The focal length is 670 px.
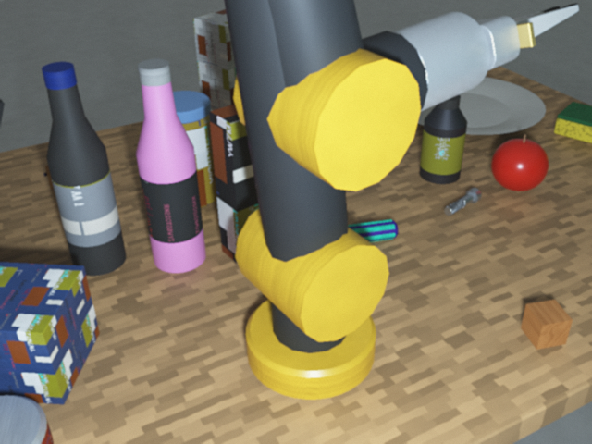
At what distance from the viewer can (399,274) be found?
0.740 meters

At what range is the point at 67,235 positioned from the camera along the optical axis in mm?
725

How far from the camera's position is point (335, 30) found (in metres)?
0.420

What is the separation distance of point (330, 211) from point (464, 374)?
0.723 ft

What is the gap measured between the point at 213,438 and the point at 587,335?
0.374 m

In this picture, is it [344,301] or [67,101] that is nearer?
[344,301]

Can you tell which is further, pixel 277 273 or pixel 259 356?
pixel 259 356

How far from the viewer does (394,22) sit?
3952mm

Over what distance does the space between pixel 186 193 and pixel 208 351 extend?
6.62 inches

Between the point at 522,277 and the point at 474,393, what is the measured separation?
18.8 cm

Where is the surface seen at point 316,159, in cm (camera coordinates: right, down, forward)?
(1.3, -4.0, 42.9)

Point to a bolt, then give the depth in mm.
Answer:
[463, 201], 841 mm

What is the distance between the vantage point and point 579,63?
3.339 meters

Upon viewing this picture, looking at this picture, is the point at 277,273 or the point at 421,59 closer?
the point at 421,59

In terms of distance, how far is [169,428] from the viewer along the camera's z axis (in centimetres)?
56.7

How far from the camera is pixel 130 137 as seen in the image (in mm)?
1040

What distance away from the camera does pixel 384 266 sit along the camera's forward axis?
1.838ft

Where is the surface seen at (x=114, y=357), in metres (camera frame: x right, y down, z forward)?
(-0.174, 0.129, 0.639)
